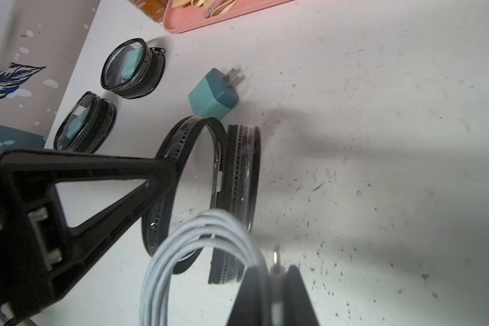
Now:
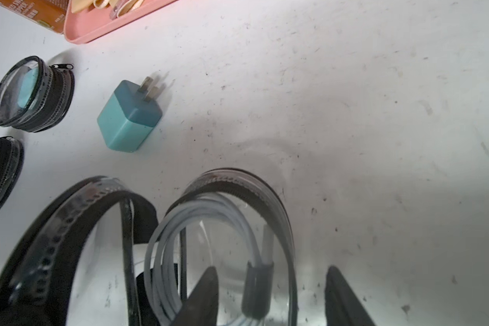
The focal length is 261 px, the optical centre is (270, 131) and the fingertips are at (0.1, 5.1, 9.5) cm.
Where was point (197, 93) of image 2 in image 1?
[271, 87]
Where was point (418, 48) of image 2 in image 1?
[465, 77]
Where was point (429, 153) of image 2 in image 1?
[463, 161]
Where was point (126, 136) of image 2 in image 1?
[211, 112]
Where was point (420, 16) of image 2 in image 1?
[472, 51]
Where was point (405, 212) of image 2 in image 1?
[435, 204]
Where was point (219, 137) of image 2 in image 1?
[286, 124]
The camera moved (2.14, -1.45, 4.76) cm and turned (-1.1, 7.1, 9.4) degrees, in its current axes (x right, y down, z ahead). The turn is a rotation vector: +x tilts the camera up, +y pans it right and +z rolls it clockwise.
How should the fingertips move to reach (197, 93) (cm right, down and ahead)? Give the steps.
In image 1: (271, 87)
Lens distortion: small
Without the rotation = (271, 87) rotated by (1.1, -7.1, -9.4) degrees = (231, 85)
Parallax in x = 231 - 197 = 34 px
Pixels from centre = 231 - 270 = -39 px
Depth = (focal length * move right - pixels from centre * move ahead) / parallax = (261 * 2.14 - (-39) * 4.76) / 34 = (558.54 - (-185.64)) / 34 = 744.18 / 34 = 21.9 cm
Right of the camera ~ -6.2 cm
Down from the camera ~ -3.0 cm
Offset = (right, down, depth) - fingertips = (-6.2, -3.0, 21.9) - (0.1, 5.1, 9.5) = (-6.3, -8.1, 12.4) cm
Between the fingers? no
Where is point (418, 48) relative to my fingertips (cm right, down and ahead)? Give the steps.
In image 1: (465, 77)
Lens distortion: small
Without the rotation = (465, 77) rotated by (1.1, -7.1, -9.4) degrees = (409, 50)
Parallax in x = 409 - 418 = -9 px, too small to triangulate
Depth by eye ~ 14.8 cm
Right of the camera ~ 8.4 cm
Down from the camera ~ -4.4 cm
Offset = (right, down, depth) - fingertips = (8.4, -4.4, 14.8) - (0.1, 5.1, 9.5) = (8.3, -9.5, 5.3) cm
Between the fingers? no
